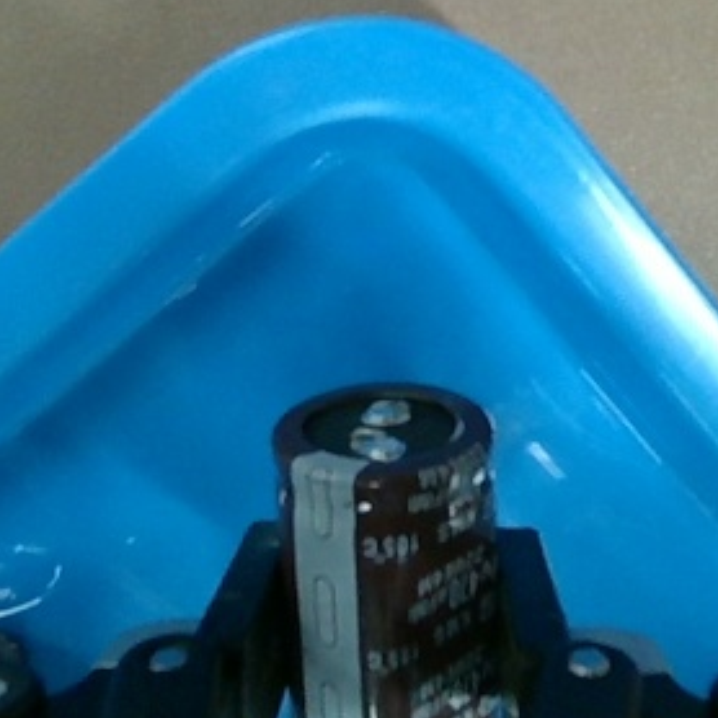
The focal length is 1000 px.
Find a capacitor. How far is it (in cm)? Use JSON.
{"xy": [388, 486], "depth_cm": 12.3}
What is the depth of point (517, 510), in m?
0.18
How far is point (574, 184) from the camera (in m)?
0.14
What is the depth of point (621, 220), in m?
0.14
